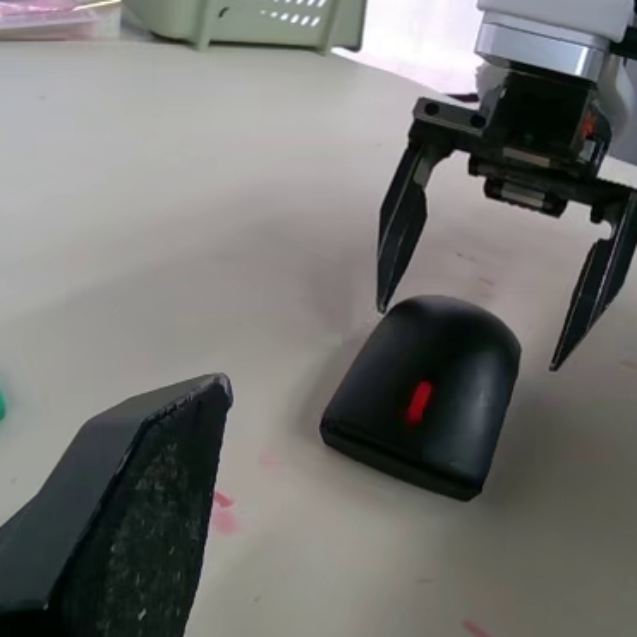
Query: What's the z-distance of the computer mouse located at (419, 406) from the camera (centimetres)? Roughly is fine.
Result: 23 cm
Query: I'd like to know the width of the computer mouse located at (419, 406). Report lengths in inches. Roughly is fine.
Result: 2 in
